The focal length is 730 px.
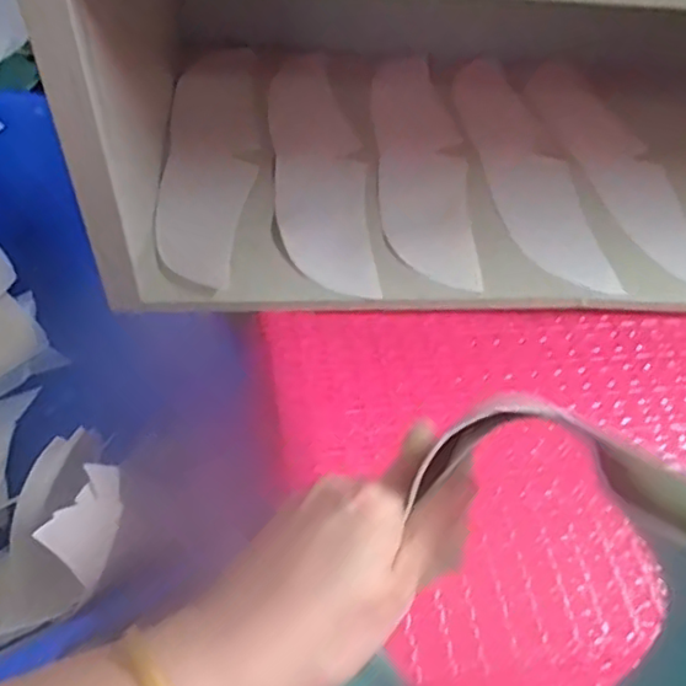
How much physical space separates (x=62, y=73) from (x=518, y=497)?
31.6 cm

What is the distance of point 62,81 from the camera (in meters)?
0.339

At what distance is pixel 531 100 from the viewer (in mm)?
617

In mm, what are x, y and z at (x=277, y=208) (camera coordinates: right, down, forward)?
(-46, -94, 512)

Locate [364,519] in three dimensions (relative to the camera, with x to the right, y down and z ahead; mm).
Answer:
(8, 63, 262)

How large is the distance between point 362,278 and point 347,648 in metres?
0.274

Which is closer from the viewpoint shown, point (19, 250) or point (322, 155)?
point (322, 155)

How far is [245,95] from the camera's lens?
1.953ft

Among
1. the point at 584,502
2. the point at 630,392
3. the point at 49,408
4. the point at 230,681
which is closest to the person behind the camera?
the point at 230,681

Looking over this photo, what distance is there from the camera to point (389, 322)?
0.470m

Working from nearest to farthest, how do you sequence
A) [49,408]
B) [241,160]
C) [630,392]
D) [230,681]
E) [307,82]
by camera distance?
[230,681]
[630,392]
[241,160]
[307,82]
[49,408]

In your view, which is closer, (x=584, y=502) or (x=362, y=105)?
(x=584, y=502)

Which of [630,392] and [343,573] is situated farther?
[630,392]

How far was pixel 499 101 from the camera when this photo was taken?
2.011 feet

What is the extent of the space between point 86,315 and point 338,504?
0.592 meters

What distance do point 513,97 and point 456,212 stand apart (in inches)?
6.44

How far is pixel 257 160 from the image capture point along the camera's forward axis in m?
0.543

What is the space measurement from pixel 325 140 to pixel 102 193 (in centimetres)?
21.2

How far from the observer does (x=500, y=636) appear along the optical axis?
14.16 inches

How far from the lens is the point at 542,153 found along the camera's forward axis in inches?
22.54

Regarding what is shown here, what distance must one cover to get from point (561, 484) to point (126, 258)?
0.929ft

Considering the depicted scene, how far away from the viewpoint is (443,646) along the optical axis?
0.351m

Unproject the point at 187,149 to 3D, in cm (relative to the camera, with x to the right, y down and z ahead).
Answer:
(-11.5, -14.3, 54.2)
